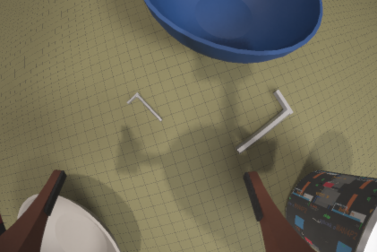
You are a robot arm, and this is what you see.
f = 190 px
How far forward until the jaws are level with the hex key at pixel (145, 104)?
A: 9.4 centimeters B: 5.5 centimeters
A: 9.4 centimeters
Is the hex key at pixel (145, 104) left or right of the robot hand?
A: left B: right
A: left
